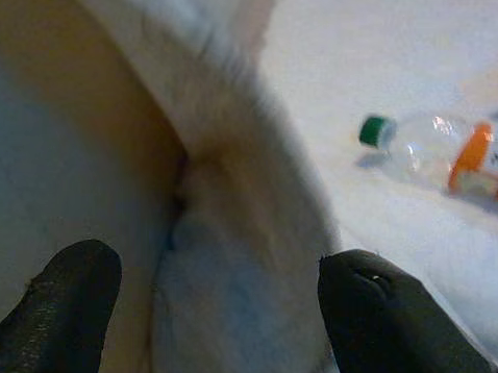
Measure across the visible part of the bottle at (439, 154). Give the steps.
True span: about 6.9 cm
Endpoints: (433, 188), (447, 114)
Apparent span = sqrt((447 - 433)^2 + (188 - 114)^2) = 75 px
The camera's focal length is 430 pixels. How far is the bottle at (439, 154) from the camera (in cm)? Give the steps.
Distance = focal length * true span / apparent span = 430 * 6.9 / 75 = 39.6 cm
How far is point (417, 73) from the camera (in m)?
0.534
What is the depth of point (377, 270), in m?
0.082
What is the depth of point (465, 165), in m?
0.345
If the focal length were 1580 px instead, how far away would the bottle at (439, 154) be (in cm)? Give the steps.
Distance = focal length * true span / apparent span = 1580 * 6.9 / 75 = 145.4 cm
